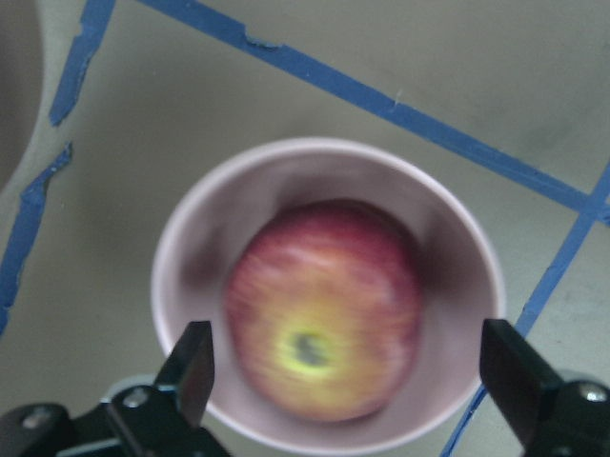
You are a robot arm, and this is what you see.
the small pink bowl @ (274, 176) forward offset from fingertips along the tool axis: 4.8 centimeters
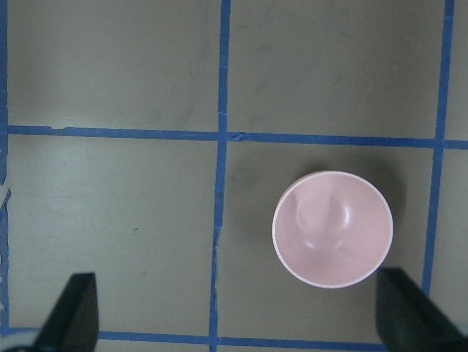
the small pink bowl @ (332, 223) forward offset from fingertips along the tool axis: 34.5 centimeters
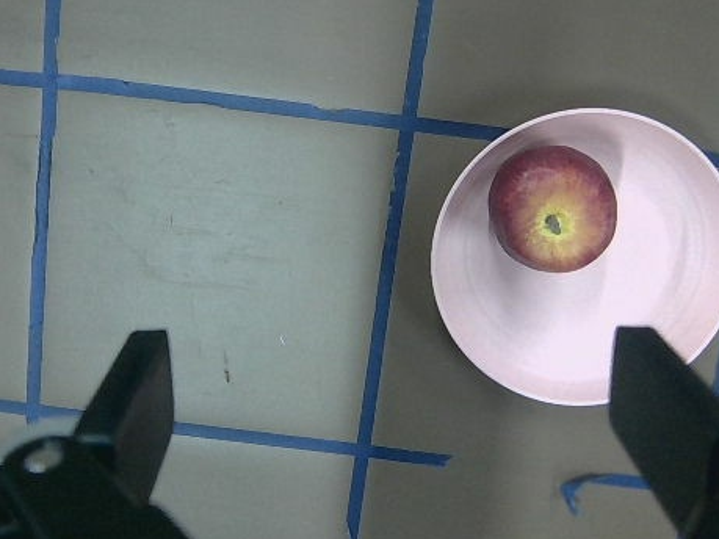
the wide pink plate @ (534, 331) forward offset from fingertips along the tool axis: 32.3 centimeters
